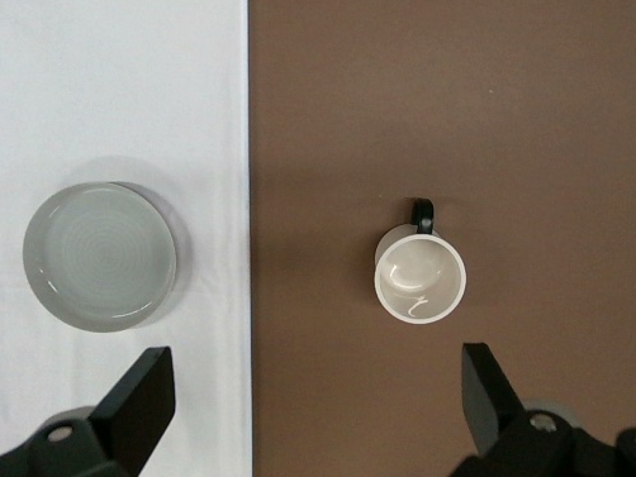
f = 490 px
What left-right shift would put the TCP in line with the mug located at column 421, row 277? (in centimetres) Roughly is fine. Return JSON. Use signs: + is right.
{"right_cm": 10}
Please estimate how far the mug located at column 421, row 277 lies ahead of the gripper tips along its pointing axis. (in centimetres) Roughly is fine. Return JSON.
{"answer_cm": 41}
